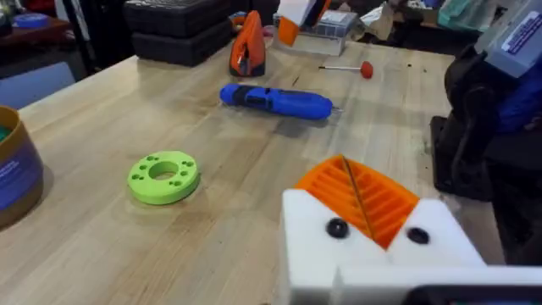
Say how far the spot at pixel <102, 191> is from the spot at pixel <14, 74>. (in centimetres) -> 138.2 cm
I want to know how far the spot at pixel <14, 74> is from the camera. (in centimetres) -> 135.9 cm
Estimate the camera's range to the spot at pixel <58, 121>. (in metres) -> 0.526 m
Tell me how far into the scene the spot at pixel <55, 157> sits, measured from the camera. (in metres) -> 0.451 m
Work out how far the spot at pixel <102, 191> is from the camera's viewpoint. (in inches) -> 15.6 in
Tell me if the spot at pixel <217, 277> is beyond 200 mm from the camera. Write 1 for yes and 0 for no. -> 1
